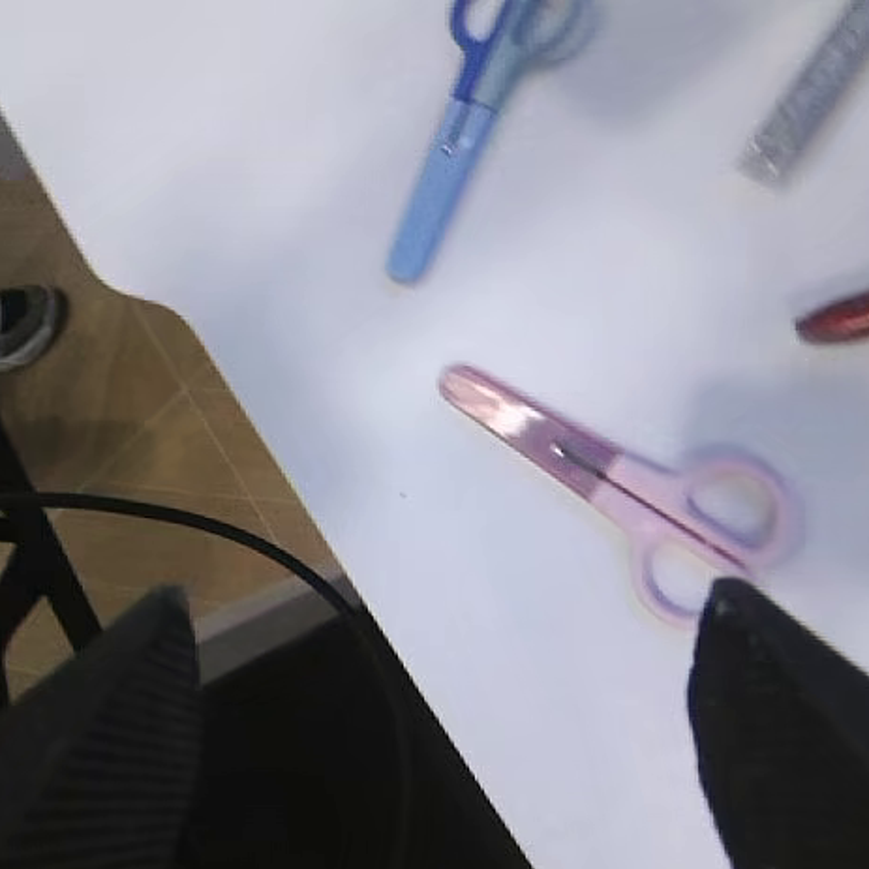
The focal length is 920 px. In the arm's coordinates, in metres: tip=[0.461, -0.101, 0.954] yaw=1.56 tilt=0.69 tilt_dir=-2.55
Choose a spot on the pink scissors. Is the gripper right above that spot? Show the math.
Pink scissors: pixel (633, 492)
Where the gripper would land: (671, 560)
Offset right in the image ≈ -0.010 m
Offset up in the image ≈ 0.021 m
Image right, in the arm's axes = (cos(yaw), sin(yaw)) = (cos(1.56), sin(1.56)) = (0.011, 1.000)
Image up, in the arm's axes = (-sin(yaw), cos(yaw)) = (-1.000, 0.011)
Move = offset right × image right + offset up × image up = -0.010 × (0.011, 1.000) + 0.021 × (-1.000, 0.011) = (-0.021, -0.010) m
Goal = tip + move = (0.461, -0.101) + (-0.021, -0.010) = (0.440, -0.111) m
Length of the move = √((-0.021)² + (-0.010)²) = 0.023 m
Lined up (within 0.02 m)? 0.023 ≥ 0.02, so no
